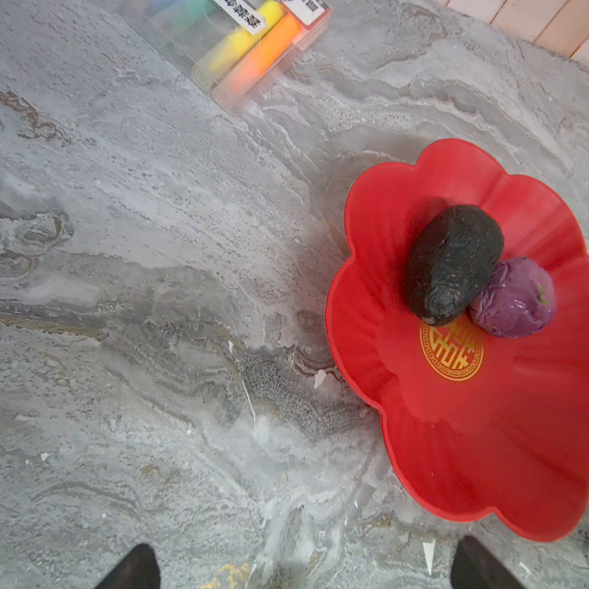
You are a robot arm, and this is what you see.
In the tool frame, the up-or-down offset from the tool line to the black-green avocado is 2.6 centimeters up.
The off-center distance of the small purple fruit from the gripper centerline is 14.3 centimeters right.
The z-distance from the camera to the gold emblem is 29.1 centimeters.
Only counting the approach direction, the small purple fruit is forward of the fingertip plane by 18.1 centimeters.
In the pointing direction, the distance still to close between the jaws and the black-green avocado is 18.2 centimeters.
